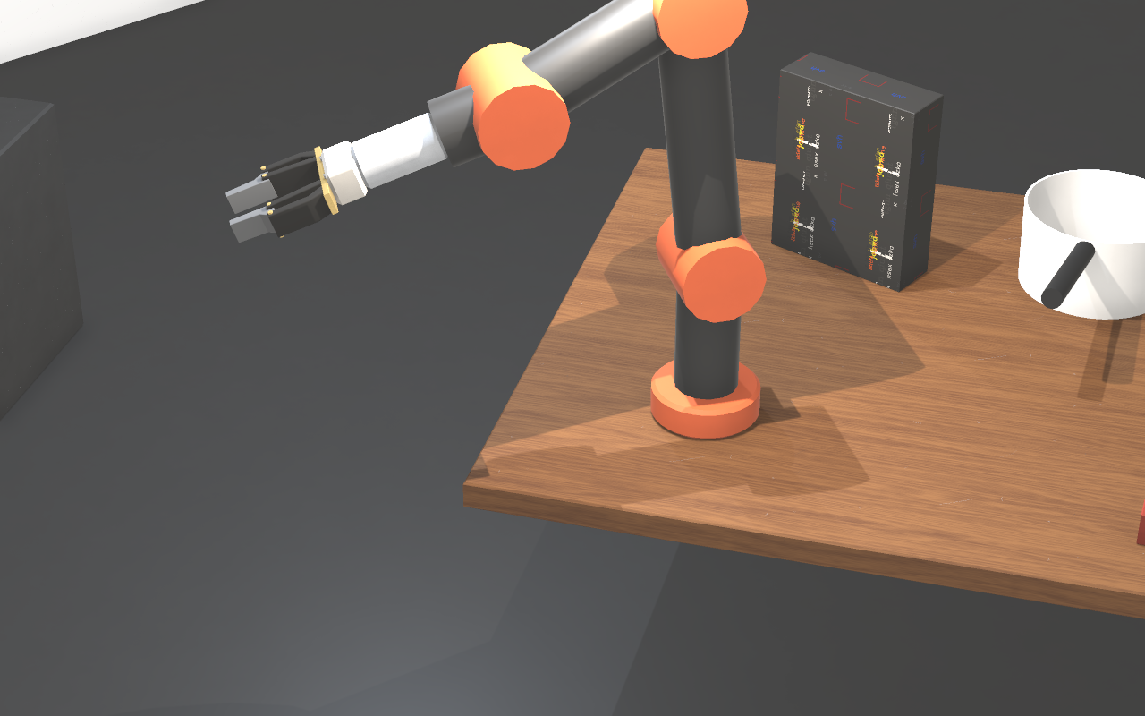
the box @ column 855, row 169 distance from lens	8 feet
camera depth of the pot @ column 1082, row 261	8 feet
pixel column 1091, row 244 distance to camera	8 feet
